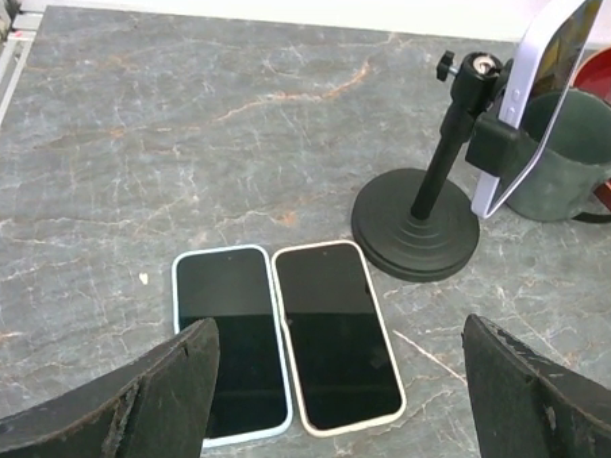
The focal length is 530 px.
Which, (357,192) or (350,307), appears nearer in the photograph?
(350,307)

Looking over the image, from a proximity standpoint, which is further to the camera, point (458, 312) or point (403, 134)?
point (403, 134)

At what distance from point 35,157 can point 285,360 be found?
11.43 inches

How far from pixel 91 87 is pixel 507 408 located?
528 millimetres

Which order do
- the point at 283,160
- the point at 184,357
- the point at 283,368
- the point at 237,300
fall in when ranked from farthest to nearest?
1. the point at 283,160
2. the point at 237,300
3. the point at 283,368
4. the point at 184,357

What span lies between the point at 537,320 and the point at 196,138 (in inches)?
13.52

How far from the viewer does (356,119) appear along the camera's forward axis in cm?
53.2

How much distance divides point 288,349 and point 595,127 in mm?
324

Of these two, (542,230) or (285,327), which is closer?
(285,327)

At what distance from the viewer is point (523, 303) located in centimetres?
42.8

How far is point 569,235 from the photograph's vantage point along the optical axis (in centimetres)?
46.8

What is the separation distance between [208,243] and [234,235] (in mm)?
22

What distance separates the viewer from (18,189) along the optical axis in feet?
1.530

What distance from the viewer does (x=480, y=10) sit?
2.048 ft

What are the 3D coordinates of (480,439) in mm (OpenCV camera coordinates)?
(44, 53, 126)

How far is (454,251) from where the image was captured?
0.434m

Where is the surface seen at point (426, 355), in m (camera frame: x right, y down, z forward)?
(0.093, 0.098, 0.399)

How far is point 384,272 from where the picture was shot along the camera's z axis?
0.438m

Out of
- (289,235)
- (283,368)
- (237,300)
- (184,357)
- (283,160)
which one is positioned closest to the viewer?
(184,357)

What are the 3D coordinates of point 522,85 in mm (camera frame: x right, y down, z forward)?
(105, -69, 252)

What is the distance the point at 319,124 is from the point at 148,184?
0.560ft

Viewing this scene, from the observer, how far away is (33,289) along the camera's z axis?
0.415 metres

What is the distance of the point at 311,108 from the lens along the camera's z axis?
53.7 centimetres
